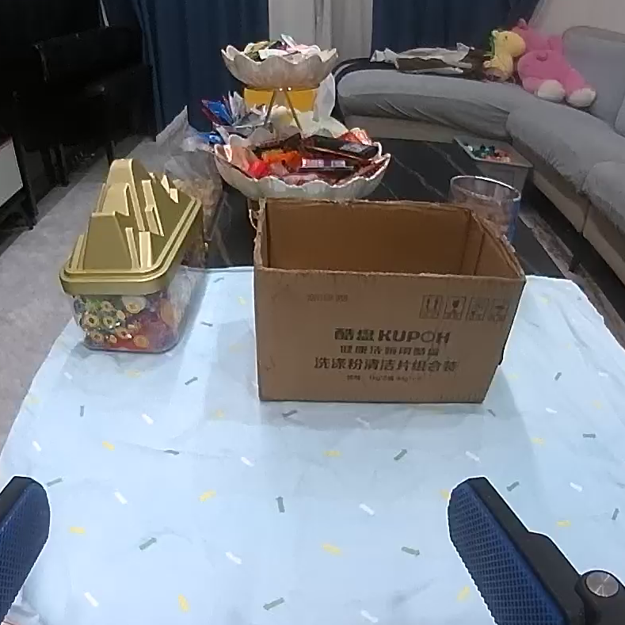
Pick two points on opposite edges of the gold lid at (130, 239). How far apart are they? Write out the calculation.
Actual size ~ 10.4 cm
Edges: (89, 220), (177, 262)
Apparent size = sqrt((177 - 89)**2 + (262 - 220)**2) = 98 px
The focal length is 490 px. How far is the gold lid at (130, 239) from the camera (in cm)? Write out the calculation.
Distance from the camera = focal length * actual size / apparent size = 490 * 10.4 / 98 = 52.0 cm
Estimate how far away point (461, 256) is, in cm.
50.7
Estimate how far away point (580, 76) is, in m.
1.752
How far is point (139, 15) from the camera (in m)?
2.283
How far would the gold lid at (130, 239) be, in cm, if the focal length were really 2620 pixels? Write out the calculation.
Distance from the camera = focal length * actual size / apparent size = 2620 * 10.4 / 98 = 278.0 cm
